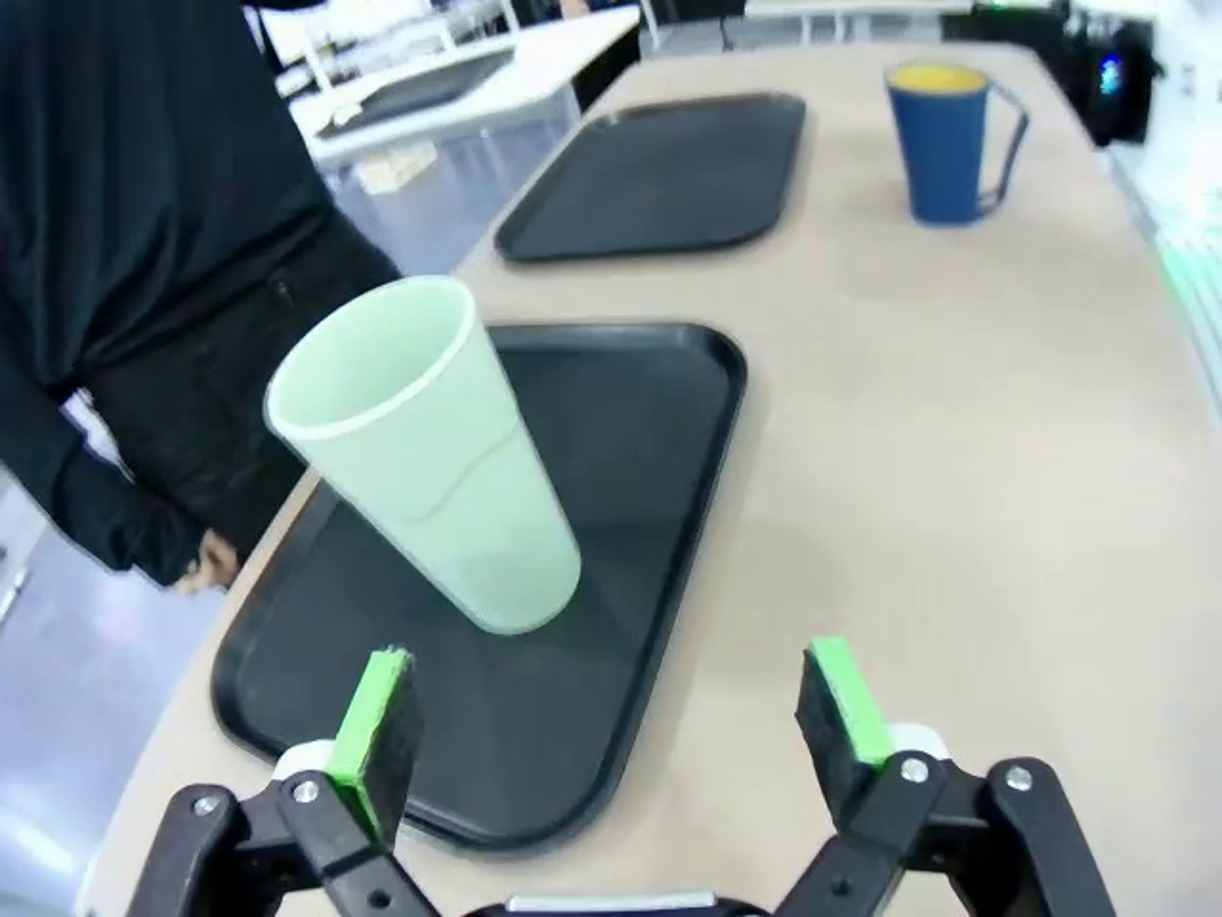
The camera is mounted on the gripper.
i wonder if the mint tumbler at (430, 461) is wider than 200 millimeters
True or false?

False.

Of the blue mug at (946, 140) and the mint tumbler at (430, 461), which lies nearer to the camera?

The mint tumbler.

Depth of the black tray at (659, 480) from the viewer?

37.4 centimeters.

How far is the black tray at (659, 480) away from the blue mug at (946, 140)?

31.7 centimeters.

